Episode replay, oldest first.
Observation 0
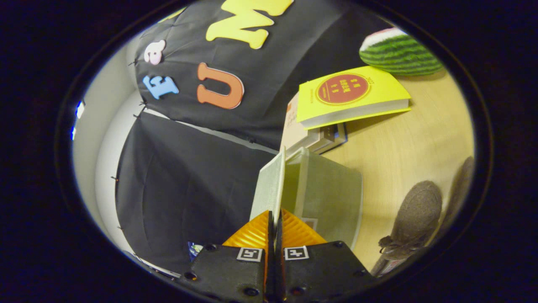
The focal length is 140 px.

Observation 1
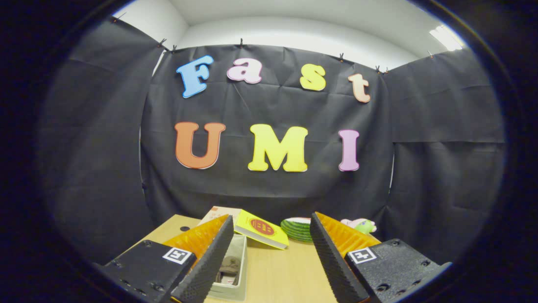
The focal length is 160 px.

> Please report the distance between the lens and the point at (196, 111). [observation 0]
81.9 cm
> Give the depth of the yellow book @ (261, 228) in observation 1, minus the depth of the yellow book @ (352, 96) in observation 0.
40.3 cm
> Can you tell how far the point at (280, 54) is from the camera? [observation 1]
98.8 cm
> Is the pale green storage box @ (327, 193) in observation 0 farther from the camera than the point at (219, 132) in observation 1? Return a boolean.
false
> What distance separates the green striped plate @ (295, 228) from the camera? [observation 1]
63.5 cm
